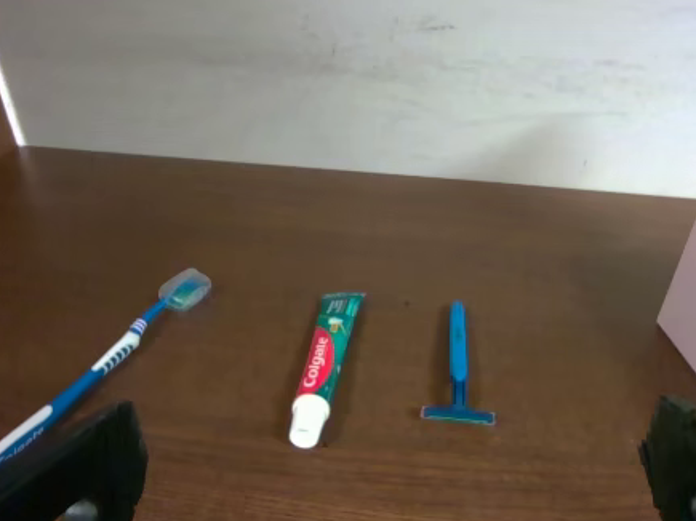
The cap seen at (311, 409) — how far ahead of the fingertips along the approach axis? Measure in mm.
Something like 145 mm.
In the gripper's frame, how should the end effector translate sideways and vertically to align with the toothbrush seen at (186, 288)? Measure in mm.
The gripper should go 161 mm left and 131 mm down.
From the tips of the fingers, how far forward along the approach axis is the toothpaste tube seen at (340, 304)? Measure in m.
Close to 0.250 m.
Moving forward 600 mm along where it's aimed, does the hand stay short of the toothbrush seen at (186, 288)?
Nope
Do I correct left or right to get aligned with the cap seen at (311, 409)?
Left.
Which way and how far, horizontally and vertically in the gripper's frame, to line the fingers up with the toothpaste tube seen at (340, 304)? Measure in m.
It's 0.044 m left and 0.135 m down.
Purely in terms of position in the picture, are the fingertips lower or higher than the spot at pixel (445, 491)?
In the picture, the fingertips appear higher than the spot at pixel (445, 491).
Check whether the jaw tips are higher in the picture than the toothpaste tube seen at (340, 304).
Nope.
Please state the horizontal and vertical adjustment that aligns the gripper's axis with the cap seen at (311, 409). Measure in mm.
The in-plane displacement from the gripper axis to the cap seen at (311, 409) amounts to 49 mm left and 136 mm down.
